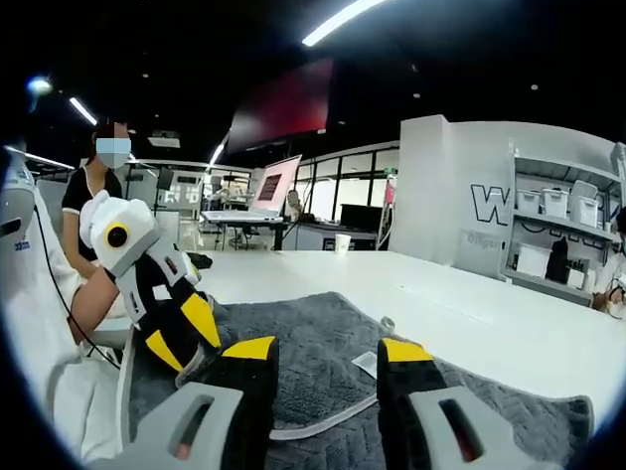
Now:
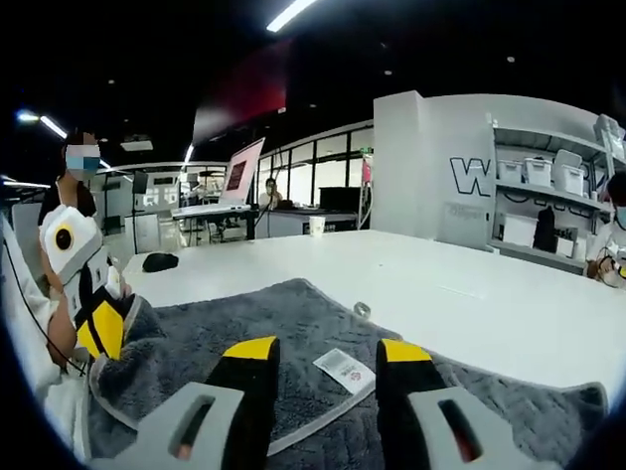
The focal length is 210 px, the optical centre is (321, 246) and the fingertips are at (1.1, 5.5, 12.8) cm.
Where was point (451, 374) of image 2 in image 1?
[460, 380]
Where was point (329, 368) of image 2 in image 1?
[365, 366]
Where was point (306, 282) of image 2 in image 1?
[339, 296]
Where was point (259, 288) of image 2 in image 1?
[297, 297]
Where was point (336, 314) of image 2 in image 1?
[367, 325]
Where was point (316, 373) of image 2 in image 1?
[354, 369]
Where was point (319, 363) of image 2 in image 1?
[357, 362]
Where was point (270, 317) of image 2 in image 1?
[311, 323]
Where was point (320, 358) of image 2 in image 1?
[357, 358]
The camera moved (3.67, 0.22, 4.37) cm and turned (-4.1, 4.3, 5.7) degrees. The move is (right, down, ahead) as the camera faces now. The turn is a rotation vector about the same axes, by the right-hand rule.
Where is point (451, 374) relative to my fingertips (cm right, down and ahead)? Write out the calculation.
Match in image 1: (460, 380)
Lens distortion: too large to triangulate
Depth by eye ≈ 14.6 cm
Right of the camera ≈ 12.6 cm
Down from the camera ≈ 12.4 cm
Offset = (right, down, depth) − fingertips = (12.6, 12.4, 14.6) − (1.1, 5.5, 12.8) = (11.5, 6.9, 1.8) cm
Is that point where the fingertips would close? no
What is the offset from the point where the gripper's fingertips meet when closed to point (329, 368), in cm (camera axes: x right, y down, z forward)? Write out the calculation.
Match in image 1: (365, 366)
Lens distortion: too large to triangulate
Depth by eye ≈ 16.3 cm
Right of the camera ≈ 0.7 cm
Down from the camera ≈ 10.8 cm
Offset = (right, down, depth) − fingertips = (0.7, 10.8, 16.3) − (1.1, 5.5, 12.8) = (-0.4, 5.3, 3.5) cm
Is that point where the fingertips would close? no
